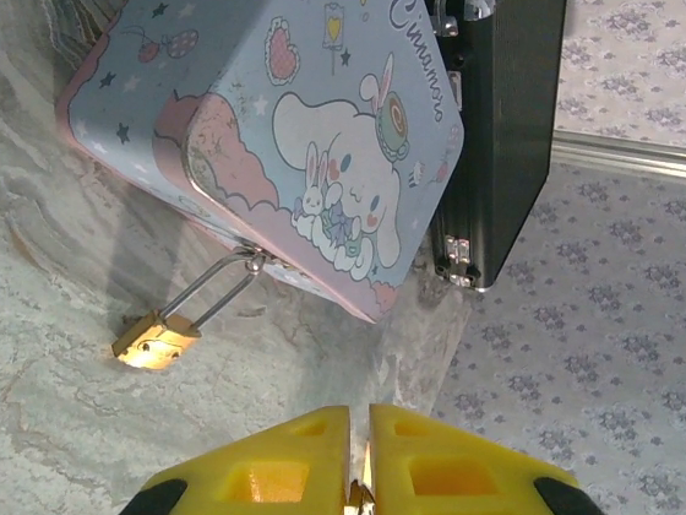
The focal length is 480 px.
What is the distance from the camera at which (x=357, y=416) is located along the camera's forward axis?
46.6 cm

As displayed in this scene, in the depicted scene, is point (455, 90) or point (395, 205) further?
point (455, 90)

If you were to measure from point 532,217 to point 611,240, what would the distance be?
130 millimetres

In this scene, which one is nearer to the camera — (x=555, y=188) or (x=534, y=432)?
(x=534, y=432)

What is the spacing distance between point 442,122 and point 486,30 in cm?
9.2

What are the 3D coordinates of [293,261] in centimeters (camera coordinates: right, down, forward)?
(-1.9, 0.2, 18.5)

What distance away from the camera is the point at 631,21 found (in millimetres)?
585

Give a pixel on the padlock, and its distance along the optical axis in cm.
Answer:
(156,341), 21.2 cm

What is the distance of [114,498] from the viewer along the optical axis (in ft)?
0.791

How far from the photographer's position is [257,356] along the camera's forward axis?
307mm

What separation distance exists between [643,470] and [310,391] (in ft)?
1.720

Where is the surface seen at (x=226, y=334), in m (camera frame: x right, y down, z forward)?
(-0.067, 0.044, 0.277)

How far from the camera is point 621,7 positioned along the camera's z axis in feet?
1.882

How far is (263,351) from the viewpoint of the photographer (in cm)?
31.1

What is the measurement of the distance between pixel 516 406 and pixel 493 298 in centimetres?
17.3

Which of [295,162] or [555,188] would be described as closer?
[295,162]

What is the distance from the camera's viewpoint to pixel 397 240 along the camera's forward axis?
25.5 cm

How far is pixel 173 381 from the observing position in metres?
0.253
